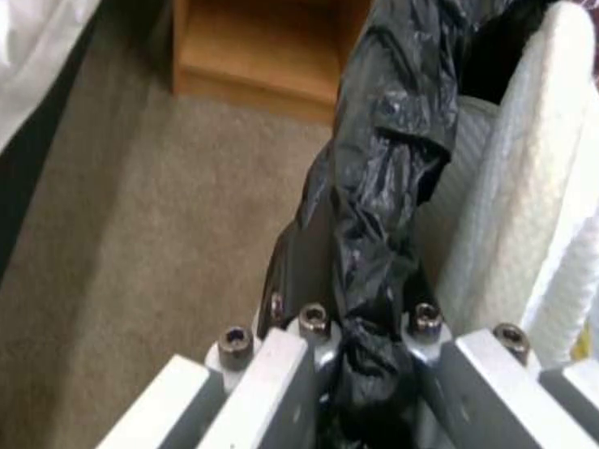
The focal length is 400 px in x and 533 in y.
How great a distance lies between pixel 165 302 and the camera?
0.659m

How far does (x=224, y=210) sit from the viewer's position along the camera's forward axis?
77.4 cm

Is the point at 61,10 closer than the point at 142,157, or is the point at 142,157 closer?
the point at 61,10

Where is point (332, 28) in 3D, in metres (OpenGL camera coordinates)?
(0.086, 0.379, -1.017)

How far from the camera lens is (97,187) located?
28.30 inches

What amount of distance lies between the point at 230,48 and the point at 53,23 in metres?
0.580

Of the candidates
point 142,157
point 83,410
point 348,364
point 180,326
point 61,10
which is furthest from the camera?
point 142,157

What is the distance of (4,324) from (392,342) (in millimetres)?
661

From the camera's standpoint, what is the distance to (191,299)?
67.4 centimetres

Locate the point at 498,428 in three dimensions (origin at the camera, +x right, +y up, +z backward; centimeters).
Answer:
(3.5, -2.7, -6.9)

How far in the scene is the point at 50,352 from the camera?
57.5 centimetres

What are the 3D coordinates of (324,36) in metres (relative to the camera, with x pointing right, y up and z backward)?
(0.064, 0.358, -0.996)

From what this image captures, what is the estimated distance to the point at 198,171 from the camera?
797 mm

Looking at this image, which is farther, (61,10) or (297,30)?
(297,30)

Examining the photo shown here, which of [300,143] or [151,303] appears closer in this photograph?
[151,303]

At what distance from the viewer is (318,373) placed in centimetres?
9.1

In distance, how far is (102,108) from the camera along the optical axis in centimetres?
80.1

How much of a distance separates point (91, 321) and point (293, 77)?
0.553 meters

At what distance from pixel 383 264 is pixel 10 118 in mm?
325

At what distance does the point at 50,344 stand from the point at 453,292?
2.053 feet

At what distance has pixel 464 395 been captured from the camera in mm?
78

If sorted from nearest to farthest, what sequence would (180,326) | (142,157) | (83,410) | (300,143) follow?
(83,410), (180,326), (142,157), (300,143)

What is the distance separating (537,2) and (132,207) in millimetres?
701
